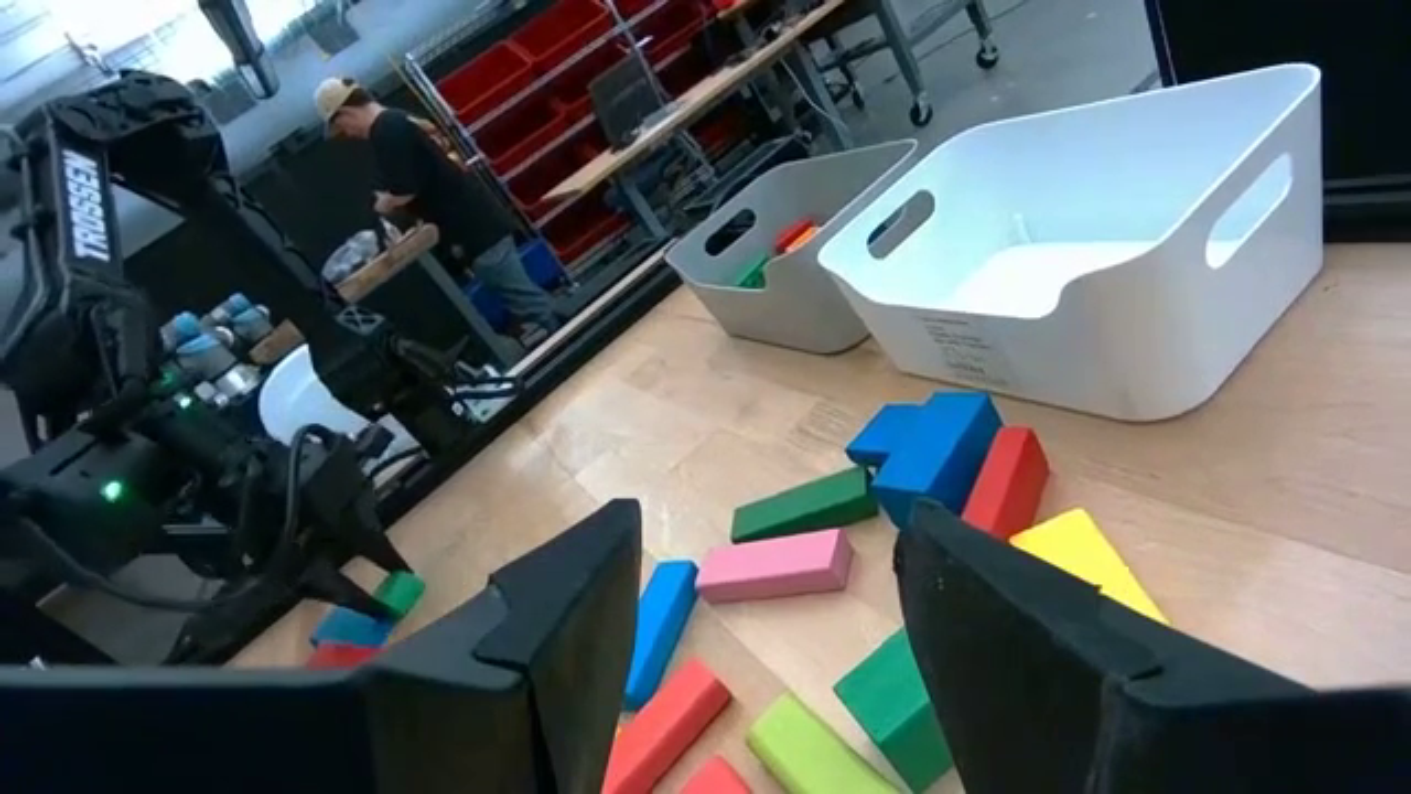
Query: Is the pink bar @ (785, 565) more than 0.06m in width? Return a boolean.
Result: False
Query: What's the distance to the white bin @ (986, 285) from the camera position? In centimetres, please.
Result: Roughly 43.0cm.
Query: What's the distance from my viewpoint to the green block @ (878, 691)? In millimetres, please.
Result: Roughly 233mm.
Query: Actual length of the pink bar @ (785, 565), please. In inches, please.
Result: Roughly 3.0in.
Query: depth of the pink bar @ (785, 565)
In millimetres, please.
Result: The camera is 325mm from the pink bar @ (785, 565).
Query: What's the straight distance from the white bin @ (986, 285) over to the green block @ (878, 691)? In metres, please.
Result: I get 0.281m.
